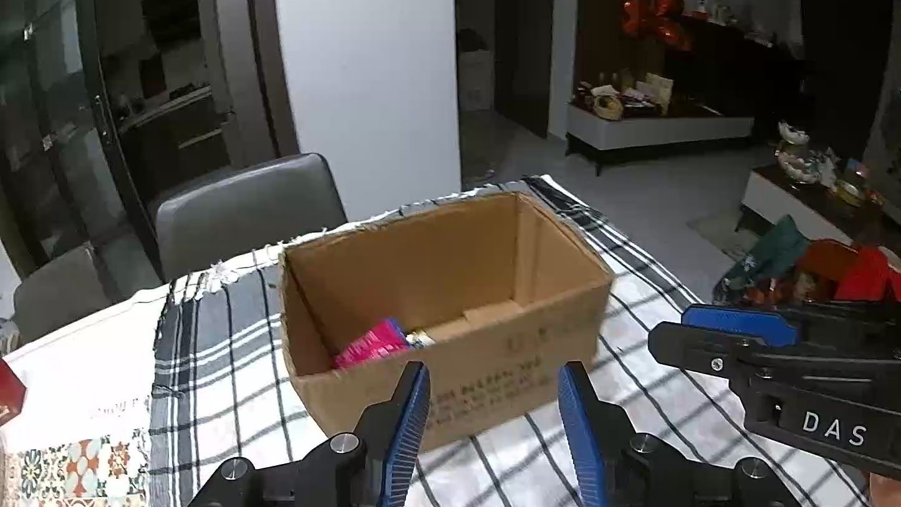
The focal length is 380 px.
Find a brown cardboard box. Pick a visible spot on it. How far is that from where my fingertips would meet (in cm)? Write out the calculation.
Where the fingertips would meet: at (493, 374), depth ≈ 13.1 cm
Brown cardboard box: at (510, 293), depth ≈ 45.0 cm
Ahead = object depth - fingertip depth = 45.0 - 13.1 = 31.9 cm
Right of the fingertips ≈ 1.9 cm
Down from the fingertips ≈ -1.3 cm
Distance = √(ahead² + right² + down²) = √(31.9² + 1.9² + (-1.3)²) = 32.0 cm
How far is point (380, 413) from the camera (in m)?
0.094
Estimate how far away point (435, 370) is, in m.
0.239
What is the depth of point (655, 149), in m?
2.704
